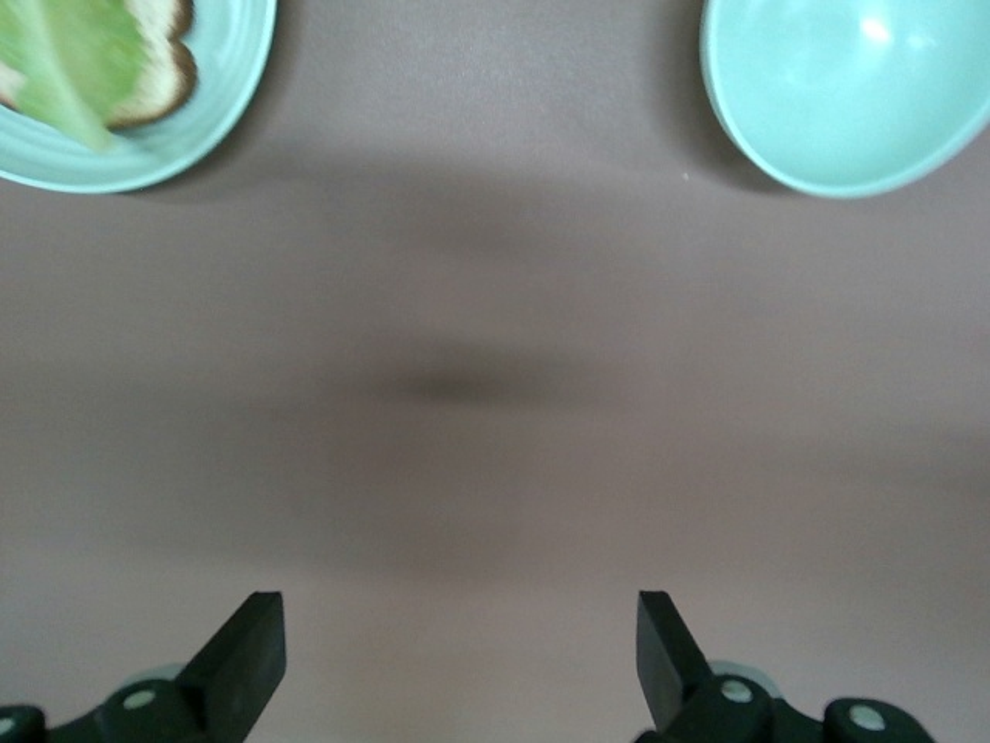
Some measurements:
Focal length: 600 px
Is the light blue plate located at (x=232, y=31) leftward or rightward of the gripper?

left

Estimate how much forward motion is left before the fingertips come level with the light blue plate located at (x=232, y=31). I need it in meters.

0.122

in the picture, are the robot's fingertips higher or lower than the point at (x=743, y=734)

higher

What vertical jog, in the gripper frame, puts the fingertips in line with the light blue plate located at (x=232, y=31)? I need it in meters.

up 0.208

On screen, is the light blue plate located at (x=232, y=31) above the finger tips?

yes

